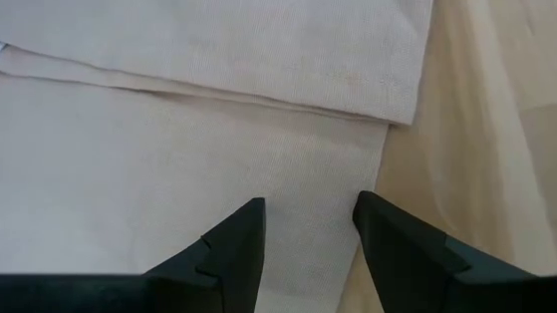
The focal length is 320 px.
* **nearest to cam (the surface at <492, 35>|the surface at <452, 270>):** surface at <452, 270>
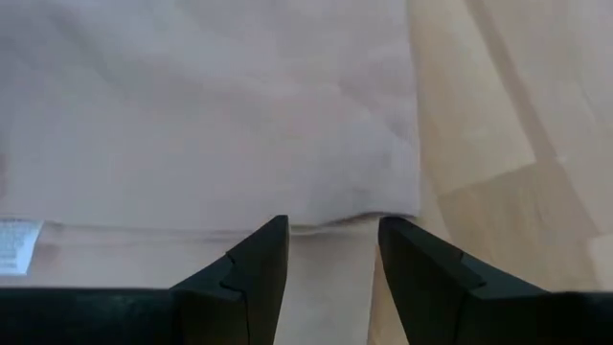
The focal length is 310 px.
* **nearest to cam (the surface at <535, 35>|the surface at <112, 29>):** surface at <535, 35>
